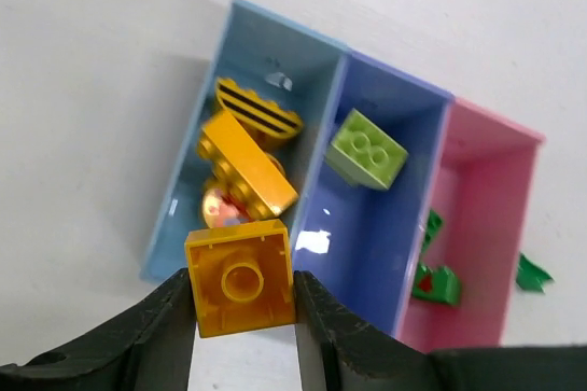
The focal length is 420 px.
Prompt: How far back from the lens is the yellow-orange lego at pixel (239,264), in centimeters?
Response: 12.8cm

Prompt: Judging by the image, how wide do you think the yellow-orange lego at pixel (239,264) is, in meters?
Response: 0.031m

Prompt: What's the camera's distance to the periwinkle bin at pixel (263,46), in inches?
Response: 10.5in

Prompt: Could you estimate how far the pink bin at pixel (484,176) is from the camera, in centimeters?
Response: 32.0cm

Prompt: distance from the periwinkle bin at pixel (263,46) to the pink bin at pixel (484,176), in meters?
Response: 0.192m

